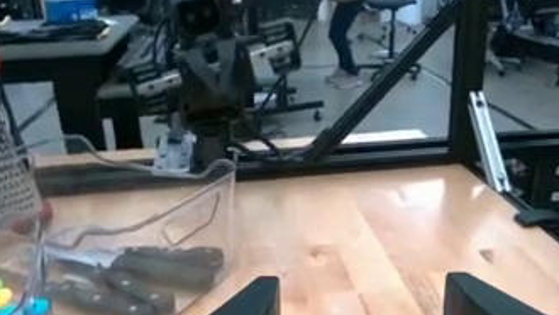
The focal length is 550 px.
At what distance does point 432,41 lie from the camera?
73.7 cm

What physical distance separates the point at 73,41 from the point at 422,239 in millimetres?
805

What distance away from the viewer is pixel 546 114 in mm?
3765

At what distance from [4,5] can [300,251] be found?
903 mm

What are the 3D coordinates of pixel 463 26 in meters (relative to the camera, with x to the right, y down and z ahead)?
(0.246, -0.174, 0.732)

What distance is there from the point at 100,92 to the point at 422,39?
0.62 metres

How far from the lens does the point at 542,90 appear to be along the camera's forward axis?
4.42 metres

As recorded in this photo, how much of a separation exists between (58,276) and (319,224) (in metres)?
0.28

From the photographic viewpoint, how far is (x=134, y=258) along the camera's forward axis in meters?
0.54

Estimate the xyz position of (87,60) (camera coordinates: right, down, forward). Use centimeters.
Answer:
(-35.2, -17.7, 104.0)

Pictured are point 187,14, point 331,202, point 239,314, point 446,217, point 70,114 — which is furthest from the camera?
point 70,114

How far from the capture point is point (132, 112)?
1.09 m

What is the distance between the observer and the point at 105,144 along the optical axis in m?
1.11

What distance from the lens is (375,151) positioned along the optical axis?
0.81m

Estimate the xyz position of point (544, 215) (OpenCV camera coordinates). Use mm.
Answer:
(302, 66, 604)

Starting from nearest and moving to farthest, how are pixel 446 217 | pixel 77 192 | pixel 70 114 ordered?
pixel 446 217 < pixel 77 192 < pixel 70 114

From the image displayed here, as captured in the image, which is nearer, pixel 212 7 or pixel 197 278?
pixel 197 278

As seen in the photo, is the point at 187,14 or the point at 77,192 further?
the point at 77,192

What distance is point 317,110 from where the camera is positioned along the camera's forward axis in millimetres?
3967

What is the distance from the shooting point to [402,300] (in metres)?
0.48

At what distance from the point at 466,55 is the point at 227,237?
411mm

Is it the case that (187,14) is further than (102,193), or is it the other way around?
(102,193)

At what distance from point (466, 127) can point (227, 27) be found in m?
0.39
